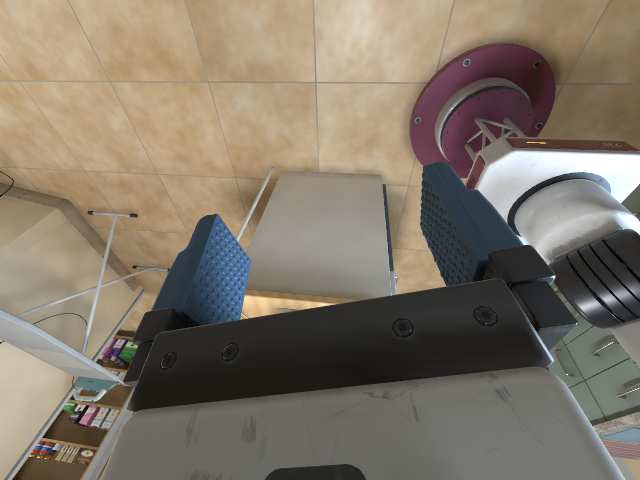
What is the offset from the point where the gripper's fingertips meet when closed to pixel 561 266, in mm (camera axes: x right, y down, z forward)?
(499, 65, 410)

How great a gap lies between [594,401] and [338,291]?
1508 millimetres

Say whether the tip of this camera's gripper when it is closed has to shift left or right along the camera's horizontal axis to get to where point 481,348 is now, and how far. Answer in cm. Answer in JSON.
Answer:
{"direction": "right", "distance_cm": 3.1}

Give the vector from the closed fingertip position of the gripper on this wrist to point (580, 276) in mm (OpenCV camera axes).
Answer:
(508, 81, 379)

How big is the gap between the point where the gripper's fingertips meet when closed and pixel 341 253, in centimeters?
89.5

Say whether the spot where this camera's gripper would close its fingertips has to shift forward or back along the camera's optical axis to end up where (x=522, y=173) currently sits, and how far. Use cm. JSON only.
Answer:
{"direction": "forward", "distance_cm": 49.1}

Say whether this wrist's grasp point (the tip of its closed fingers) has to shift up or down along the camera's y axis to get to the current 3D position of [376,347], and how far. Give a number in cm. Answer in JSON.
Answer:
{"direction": "down", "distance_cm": 3.4}

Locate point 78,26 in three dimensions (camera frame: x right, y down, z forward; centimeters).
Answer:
(-104.1, -92.0, 112.4)

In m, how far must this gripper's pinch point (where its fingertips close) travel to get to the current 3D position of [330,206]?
1.118

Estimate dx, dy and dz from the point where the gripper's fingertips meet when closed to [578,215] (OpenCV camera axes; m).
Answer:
(0.548, -0.042, 0.423)

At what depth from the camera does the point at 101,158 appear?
5.220 feet

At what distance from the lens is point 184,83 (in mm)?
1232

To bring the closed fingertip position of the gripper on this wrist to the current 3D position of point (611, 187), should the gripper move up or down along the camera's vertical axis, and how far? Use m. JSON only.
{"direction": "up", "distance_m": 0.115}

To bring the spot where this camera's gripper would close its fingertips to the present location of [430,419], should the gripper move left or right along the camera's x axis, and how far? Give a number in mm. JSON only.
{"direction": "right", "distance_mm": 18}

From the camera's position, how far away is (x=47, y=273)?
1.782 meters

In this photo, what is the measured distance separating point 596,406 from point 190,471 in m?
2.021

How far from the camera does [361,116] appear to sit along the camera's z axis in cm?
123.6

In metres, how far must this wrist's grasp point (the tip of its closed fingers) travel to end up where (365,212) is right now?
1.094

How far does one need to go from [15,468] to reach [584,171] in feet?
10.599

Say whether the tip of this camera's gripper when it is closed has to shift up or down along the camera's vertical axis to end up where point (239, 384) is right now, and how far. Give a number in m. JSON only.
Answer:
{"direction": "down", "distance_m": 0.043}
